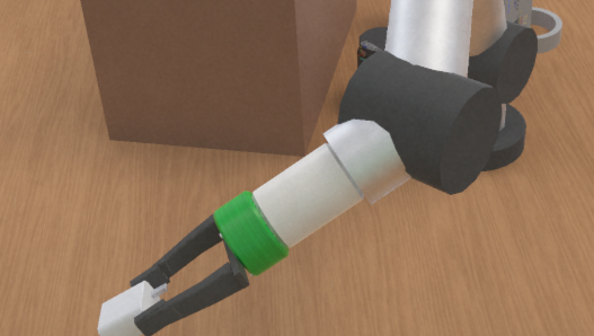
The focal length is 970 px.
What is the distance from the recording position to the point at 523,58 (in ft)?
3.615

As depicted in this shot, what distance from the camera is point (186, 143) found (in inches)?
48.43

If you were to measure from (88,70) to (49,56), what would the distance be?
82 millimetres

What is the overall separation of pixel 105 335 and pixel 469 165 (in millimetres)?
322

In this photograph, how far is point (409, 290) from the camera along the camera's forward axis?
1.011 metres

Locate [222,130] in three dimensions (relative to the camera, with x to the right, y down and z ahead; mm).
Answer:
(-92, -47, 1204)

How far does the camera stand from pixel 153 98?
1.197 meters

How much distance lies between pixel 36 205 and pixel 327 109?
39.3cm

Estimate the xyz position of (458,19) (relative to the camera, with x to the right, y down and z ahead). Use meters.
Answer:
(0.132, -0.121, 0.800)

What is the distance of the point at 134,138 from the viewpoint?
4.079 ft

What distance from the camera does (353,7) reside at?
1.460 m

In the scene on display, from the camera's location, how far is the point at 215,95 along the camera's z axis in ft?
3.848

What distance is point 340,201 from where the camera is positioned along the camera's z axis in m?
0.772

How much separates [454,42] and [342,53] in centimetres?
60.9
